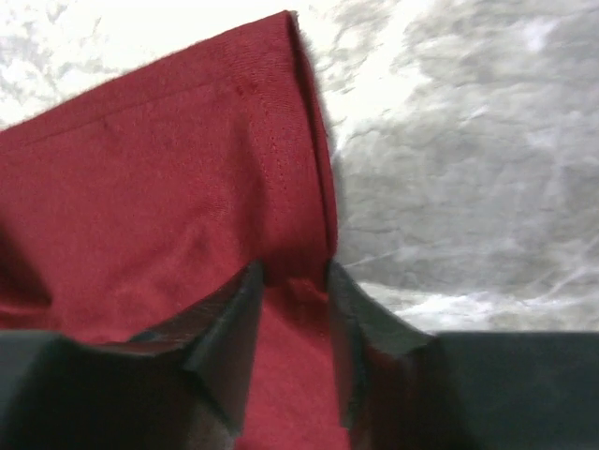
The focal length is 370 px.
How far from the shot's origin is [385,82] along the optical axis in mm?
114

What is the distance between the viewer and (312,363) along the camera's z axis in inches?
6.83

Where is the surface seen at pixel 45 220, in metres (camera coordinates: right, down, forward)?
(-0.119, -0.001, 0.166)

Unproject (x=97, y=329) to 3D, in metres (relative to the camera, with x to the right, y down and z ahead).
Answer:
(-0.113, 0.057, 0.196)

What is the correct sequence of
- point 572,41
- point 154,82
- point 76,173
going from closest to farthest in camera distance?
point 572,41 → point 154,82 → point 76,173

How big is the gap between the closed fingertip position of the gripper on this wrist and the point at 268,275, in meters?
0.012

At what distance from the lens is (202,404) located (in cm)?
6.4

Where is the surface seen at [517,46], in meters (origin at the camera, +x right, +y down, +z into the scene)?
(0.059, -0.050, 0.102)

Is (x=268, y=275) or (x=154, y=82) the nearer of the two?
(x=154, y=82)

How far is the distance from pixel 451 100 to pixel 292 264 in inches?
3.22

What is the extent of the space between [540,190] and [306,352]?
11.6 cm

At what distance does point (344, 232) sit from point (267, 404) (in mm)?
116

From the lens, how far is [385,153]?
12.4 centimetres

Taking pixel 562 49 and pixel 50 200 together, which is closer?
pixel 562 49

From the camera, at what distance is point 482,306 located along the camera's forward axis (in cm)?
14.7

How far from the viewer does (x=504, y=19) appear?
0.100m

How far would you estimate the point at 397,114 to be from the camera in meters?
0.118

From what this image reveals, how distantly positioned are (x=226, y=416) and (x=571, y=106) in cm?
12.5

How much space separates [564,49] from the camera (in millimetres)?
100

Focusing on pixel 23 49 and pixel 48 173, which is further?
pixel 48 173

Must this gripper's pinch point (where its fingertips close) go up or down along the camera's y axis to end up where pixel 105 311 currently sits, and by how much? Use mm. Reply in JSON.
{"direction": "down", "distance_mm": 27}

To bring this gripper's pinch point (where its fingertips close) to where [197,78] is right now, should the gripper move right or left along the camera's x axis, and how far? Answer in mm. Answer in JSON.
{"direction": "left", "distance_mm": 31}

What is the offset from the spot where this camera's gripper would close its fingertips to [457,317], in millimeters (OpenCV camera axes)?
(67, 20, 2)

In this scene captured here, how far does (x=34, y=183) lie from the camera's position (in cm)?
15.7

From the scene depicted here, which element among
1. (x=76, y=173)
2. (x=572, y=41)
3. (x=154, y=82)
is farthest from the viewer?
(x=76, y=173)

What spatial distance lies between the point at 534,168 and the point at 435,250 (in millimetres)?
43

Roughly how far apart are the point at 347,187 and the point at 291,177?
21 mm
